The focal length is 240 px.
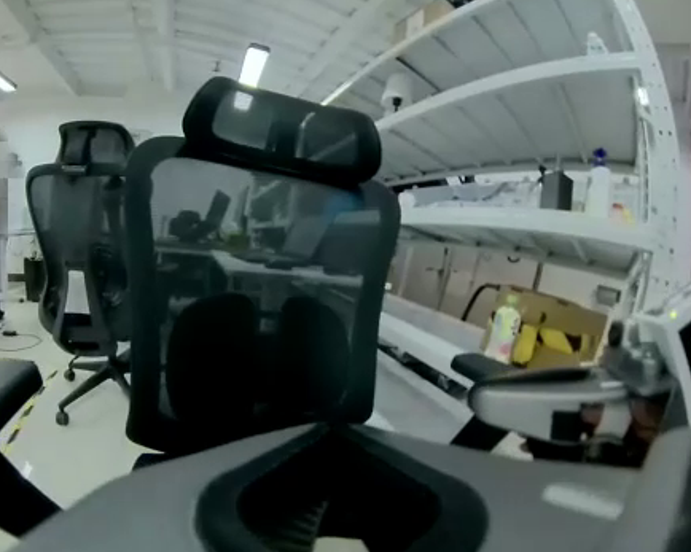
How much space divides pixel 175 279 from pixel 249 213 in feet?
0.487

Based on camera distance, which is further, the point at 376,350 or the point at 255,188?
the point at 376,350

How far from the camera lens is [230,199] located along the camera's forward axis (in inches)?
13.52

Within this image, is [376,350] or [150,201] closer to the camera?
[150,201]

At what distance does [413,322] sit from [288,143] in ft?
2.684

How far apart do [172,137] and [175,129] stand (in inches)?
122.06

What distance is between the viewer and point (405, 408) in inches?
38.32

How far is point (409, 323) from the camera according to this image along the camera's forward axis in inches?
37.69

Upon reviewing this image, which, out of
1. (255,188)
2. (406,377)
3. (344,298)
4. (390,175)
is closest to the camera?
(255,188)

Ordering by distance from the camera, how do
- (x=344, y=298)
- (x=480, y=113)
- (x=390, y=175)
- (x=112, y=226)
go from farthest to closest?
(x=390, y=175) > (x=480, y=113) > (x=112, y=226) > (x=344, y=298)

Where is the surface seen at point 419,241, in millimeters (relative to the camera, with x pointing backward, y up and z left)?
(-1384, 206, -427)

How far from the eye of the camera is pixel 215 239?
0.327m

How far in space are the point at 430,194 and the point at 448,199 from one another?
232mm

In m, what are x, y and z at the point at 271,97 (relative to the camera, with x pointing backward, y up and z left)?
(-0.382, 0.330, 0.125)

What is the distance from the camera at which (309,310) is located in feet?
1.290

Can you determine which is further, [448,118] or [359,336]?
[448,118]

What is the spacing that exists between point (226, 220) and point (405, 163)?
1.222 m

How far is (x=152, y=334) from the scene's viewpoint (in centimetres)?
27.1

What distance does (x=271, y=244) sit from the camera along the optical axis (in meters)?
0.370

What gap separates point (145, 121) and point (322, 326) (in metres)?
3.471

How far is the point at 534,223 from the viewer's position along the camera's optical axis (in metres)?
0.467

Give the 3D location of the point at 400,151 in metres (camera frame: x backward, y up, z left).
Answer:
(-1.157, 0.623, -0.279)

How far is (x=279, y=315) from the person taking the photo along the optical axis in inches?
14.55
